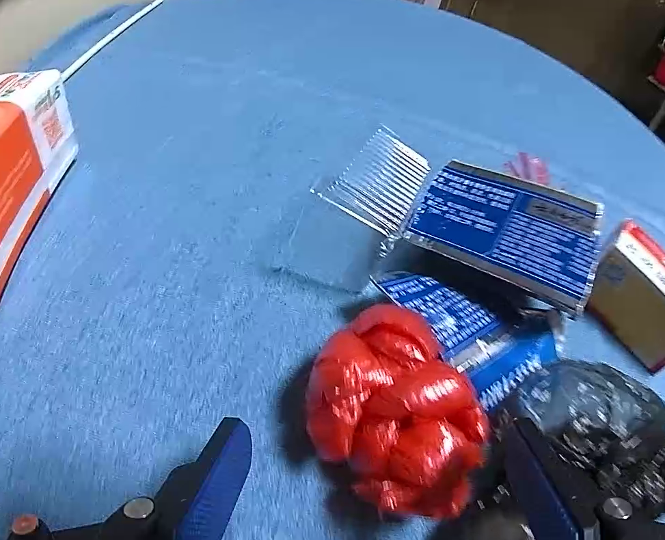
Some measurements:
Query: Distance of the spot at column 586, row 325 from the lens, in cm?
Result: It's about 20.8 cm away.
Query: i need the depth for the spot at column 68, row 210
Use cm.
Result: About 20.8 cm.
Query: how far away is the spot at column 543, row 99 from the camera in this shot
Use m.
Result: 0.382 m from the camera.
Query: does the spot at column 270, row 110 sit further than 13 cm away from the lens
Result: Yes
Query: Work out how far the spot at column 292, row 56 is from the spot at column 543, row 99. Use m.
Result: approx 0.261 m
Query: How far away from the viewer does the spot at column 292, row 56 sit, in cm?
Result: Close to 35.3 cm.
